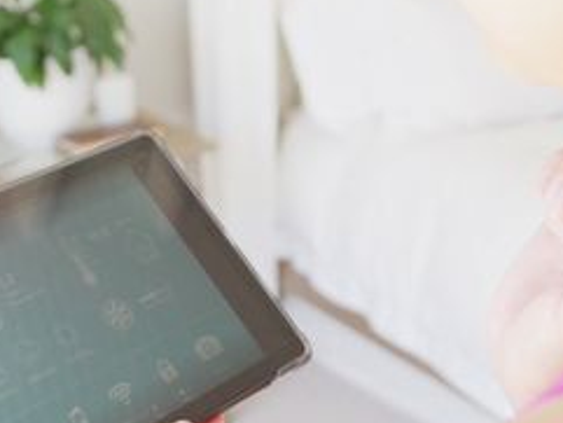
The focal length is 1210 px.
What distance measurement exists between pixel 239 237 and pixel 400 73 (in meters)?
0.55

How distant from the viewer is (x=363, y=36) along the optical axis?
243 cm

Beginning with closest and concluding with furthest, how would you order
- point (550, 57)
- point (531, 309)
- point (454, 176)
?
point (550, 57) < point (531, 309) < point (454, 176)

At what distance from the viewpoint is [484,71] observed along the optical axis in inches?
94.2

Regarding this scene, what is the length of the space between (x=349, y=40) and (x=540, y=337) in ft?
5.74

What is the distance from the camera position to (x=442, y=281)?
84.9 inches

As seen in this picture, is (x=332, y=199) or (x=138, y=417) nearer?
(x=138, y=417)

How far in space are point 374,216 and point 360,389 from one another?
0.51m

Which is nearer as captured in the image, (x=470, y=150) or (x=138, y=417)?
(x=138, y=417)

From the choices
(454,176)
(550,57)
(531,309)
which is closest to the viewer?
(550,57)

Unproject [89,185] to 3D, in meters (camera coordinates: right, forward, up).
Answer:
(-0.14, 0.88, 0.02)

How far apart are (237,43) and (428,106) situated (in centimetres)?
46

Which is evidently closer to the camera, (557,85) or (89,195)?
(557,85)

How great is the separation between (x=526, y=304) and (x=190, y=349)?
0.74ft

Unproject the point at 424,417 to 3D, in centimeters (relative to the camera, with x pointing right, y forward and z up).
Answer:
(29, 254, -42)

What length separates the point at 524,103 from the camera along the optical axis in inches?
94.6

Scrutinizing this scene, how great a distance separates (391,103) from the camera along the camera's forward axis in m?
2.42

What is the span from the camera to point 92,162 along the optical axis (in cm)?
89

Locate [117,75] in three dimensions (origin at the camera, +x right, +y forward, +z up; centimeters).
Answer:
(-34, 249, 28)

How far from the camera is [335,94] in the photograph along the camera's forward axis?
2481mm

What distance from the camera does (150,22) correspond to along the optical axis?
2.84 meters

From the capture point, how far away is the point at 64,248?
0.85m

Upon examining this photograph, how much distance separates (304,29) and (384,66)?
0.19 meters
